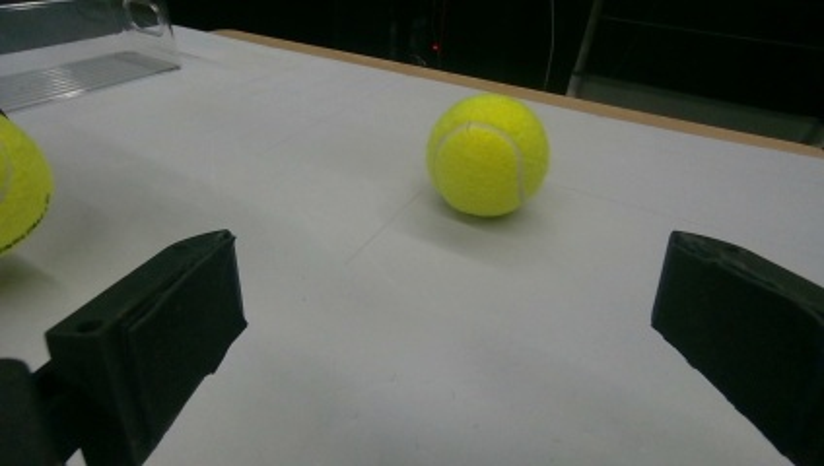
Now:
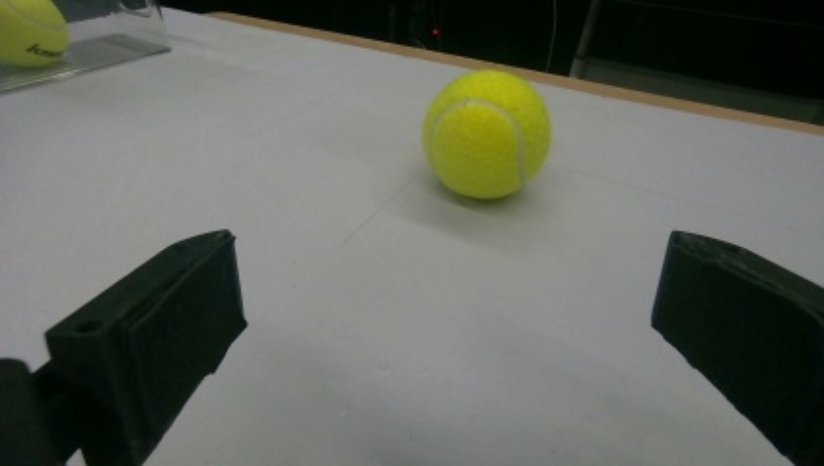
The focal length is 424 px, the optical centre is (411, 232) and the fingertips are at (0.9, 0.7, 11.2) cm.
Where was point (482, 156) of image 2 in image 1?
[483, 176]
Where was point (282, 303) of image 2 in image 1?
[290, 316]
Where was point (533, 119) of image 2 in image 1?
[532, 142]
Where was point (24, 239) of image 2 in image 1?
[43, 252]
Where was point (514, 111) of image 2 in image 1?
[514, 134]
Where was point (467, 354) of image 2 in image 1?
[470, 367]
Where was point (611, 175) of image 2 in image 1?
[608, 194]
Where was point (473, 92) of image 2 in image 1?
[475, 116]
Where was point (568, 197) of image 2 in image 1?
[566, 215]
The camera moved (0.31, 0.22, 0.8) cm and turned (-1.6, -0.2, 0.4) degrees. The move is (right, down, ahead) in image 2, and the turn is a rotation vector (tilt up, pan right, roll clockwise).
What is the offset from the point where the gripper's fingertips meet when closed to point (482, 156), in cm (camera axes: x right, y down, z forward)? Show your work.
In image 1: (483, 176)
Lens distortion: small
With the camera's turn undone = (483, 176) rotated by (1.6, 0.2, -0.4) degrees = (484, 163)
Parallax in y = 163 - 156 = 7 px, too small to triangulate
Depth by eye ≈ 20.1 cm
Right of the camera = (x - centre x) · depth / focal length = (482 - 411) · 20.1 / 424 = 3.4 cm
Down from the camera = (y - centre y) · depth / focal length = (156 - 232) · 20.1 / 424 = -3.6 cm
Offset = (right, down, depth) - fingertips = (3.4, -3.6, 20.1) - (0.9, 0.7, 11.2) = (2.5, -4.3, 8.9) cm
Would closing now pinch that exact spot? no
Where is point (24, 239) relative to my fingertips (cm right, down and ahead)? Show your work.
In image 1: (43, 252)
Lens distortion: small
With the camera's turn undone = (43, 252) rotated by (1.6, 0.2, -0.4) degrees = (46, 243)
Parallax in x = 46 - 24 = 22 px
Pixels from centre = 46 - 411 = -365 px
Depth = (focal length · move right - pixels from centre · move ahead) / parallax = (424 · 0.31 - (-365) · 0.8) / 22 = (131.44 - (-292)) / 22 = 423.44 / 22 = 19.2 cm
Right of the camera ≈ -17.7 cm
Down from the camera ≈ 0.3 cm
Offset = (right, down, depth) - fingertips = (-17.7, 0.3, 19.2) - (0.9, 0.7, 11.2) = (-18.6, -0.4, 8.0) cm
Would closing now pinch that exact spot? no
